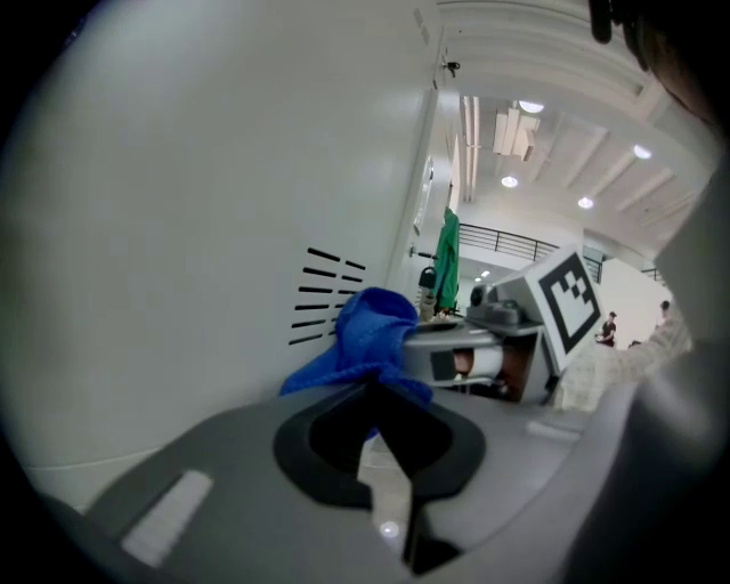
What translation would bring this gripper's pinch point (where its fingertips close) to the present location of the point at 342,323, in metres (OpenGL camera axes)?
(-0.026, 0.031, -0.014)

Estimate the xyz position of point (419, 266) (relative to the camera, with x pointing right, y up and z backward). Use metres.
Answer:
(0.085, 0.043, -0.277)

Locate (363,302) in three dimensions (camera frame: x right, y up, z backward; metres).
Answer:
(-0.004, -0.009, -0.143)

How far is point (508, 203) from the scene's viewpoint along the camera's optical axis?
451.4cm

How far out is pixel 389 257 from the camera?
0.185m

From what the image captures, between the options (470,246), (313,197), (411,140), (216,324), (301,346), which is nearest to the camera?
(216,324)

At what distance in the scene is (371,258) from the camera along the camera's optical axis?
0.152 meters

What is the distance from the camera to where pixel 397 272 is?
20.0 cm

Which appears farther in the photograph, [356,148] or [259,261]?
[356,148]

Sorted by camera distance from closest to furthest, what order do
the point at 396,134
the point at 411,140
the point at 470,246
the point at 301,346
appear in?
the point at 301,346 < the point at 396,134 < the point at 411,140 < the point at 470,246

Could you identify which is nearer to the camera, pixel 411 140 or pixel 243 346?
pixel 243 346

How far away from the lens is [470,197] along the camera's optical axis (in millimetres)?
5225

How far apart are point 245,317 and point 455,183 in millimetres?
6529

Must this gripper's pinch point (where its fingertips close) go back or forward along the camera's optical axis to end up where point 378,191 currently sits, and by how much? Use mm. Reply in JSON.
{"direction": "forward", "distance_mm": 22}

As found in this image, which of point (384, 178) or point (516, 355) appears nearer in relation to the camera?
point (516, 355)

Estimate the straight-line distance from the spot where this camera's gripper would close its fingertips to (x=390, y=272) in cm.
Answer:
11.7

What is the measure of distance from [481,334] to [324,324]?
0.107 meters

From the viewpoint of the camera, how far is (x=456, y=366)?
0.099 meters

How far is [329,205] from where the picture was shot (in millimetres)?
93

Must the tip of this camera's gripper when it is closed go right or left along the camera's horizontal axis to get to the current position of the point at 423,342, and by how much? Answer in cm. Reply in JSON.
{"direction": "right", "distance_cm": 2.8}

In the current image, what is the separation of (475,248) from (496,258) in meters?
0.862

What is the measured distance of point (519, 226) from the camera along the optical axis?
4518 mm

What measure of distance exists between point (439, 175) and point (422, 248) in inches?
6.23

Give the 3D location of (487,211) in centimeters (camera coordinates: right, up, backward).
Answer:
(420.4, 284.7, -502.0)

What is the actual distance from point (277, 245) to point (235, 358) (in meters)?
0.058

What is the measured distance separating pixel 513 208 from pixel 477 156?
7.426 ft

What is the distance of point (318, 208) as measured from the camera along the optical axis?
88 millimetres
